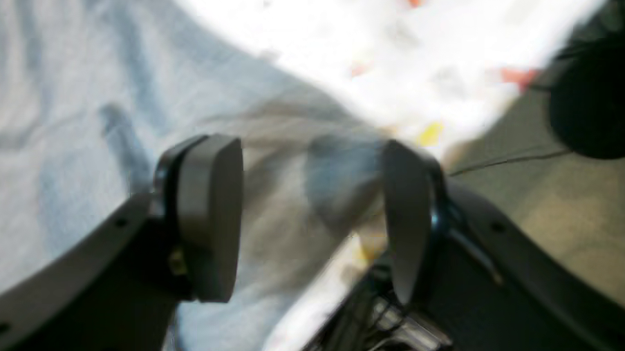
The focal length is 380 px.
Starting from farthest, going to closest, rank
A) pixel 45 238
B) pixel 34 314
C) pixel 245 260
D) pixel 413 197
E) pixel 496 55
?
pixel 45 238 > pixel 245 260 > pixel 496 55 > pixel 413 197 > pixel 34 314

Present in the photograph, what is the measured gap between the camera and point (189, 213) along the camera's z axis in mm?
85

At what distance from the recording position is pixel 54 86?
22.5 centimetres

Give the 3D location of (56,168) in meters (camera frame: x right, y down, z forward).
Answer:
(-0.159, -0.004, 0.234)

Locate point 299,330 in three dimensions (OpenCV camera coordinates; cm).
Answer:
(-0.7, 8.1, 19.3)

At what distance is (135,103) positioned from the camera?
209 mm

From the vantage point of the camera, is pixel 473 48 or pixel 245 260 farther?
pixel 245 260

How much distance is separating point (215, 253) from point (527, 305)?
0.216 feet

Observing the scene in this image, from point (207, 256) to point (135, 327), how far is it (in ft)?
0.071

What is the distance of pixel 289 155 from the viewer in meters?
0.186

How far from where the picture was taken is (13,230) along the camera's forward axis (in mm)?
255

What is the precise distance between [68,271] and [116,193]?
0.174 m

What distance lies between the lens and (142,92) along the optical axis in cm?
20.7

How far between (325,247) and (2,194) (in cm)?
22.8

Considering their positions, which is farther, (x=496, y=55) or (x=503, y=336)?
(x=496, y=55)

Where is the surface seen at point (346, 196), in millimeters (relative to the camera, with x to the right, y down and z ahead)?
(16, 10, 179)

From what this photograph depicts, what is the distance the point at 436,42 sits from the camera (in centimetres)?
15.9

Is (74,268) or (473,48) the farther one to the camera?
(473,48)

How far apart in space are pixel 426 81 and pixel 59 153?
0.216 metres

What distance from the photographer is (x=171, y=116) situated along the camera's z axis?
8.01 inches

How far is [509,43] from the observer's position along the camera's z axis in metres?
0.150

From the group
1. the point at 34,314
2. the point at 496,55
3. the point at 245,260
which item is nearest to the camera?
the point at 34,314

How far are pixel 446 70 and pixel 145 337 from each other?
0.471 feet
